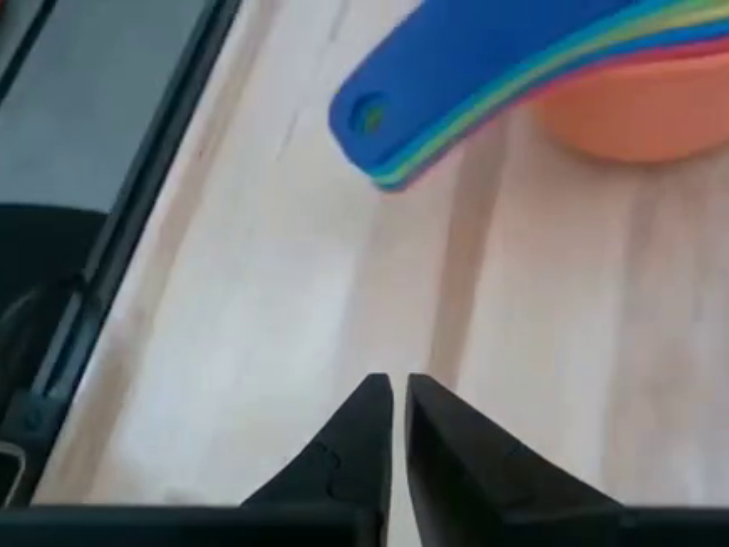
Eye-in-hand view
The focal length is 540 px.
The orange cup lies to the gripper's right.
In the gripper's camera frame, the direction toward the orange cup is up.
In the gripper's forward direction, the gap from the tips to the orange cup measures 5.6 cm.
